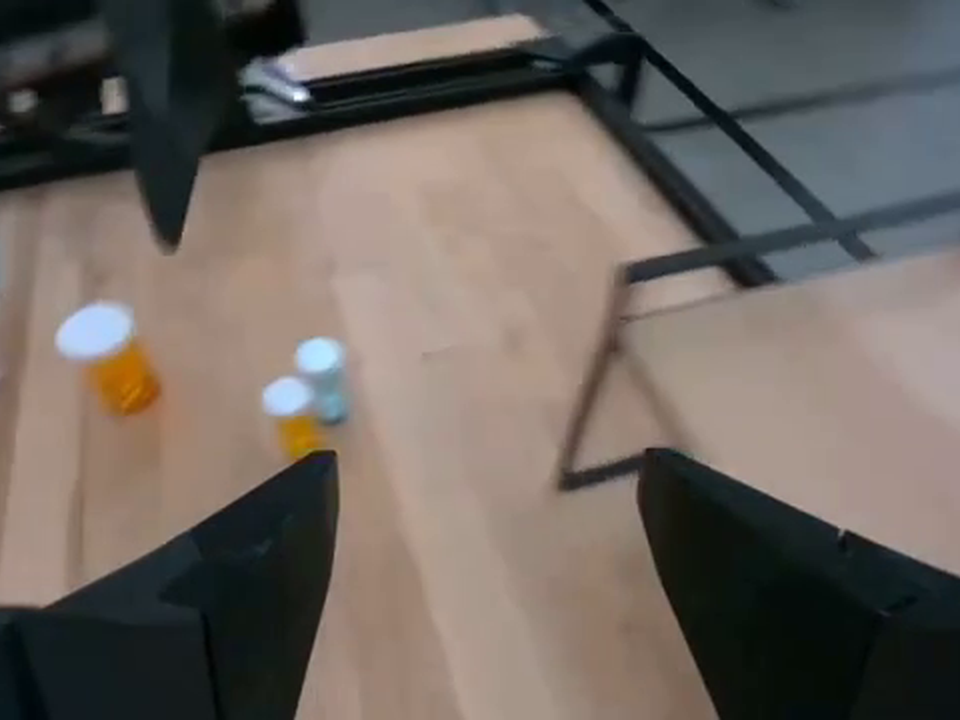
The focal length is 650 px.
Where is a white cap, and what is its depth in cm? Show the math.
Position in the image: (95, 333)
Edge pixels: (57, 332), (133, 332)
Size in the image = 133 - 57 = 76 px
Physical size ≈ 4.8 cm
Distance from the camera = focal length · physical size / size in the image = 650 · 4.8 / 76 = 41.1 cm
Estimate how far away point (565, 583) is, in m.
0.36
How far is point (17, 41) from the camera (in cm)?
20.2
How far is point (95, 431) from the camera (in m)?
0.43
